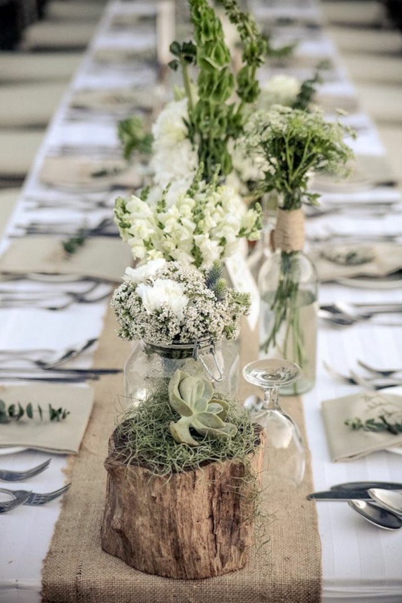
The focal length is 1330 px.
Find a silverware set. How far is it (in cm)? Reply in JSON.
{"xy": [70, 228], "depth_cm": 260.6}
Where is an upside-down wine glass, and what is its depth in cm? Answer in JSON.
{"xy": [278, 420], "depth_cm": 168.8}
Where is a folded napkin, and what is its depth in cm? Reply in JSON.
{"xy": [88, 172], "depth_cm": 294.4}
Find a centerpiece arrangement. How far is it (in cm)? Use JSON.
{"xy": [289, 262], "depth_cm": 191.2}
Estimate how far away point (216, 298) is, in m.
1.586
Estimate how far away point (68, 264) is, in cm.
237.8
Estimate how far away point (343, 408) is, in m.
1.865
